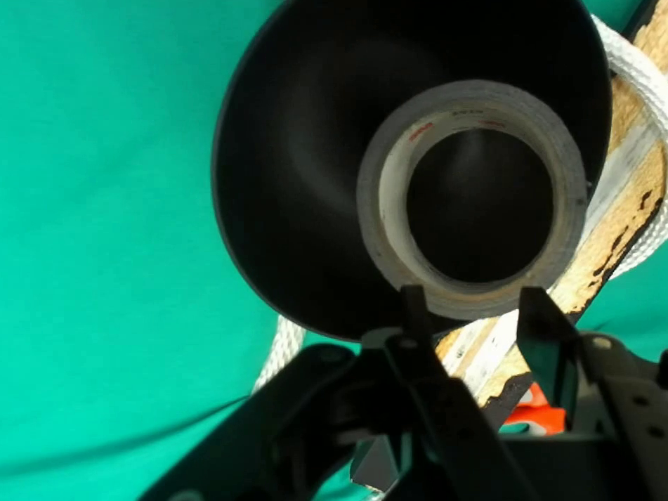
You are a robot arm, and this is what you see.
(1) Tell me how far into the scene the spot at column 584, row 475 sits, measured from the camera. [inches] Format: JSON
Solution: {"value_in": 3.1}
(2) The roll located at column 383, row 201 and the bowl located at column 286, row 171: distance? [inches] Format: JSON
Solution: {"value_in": 2.3}
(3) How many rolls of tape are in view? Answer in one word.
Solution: One
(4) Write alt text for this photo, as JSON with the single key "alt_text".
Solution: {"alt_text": "A roll of grey tape in a black bowl on a green surface, with white rope and a worn wooden board beside it and a dark gripper in the foreground."}
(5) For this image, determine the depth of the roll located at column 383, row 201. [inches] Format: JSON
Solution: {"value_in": 8.2}
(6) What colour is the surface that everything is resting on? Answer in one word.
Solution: Green
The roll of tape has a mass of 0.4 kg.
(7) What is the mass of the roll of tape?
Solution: The roll of tape has a mass of 0.4 kg.
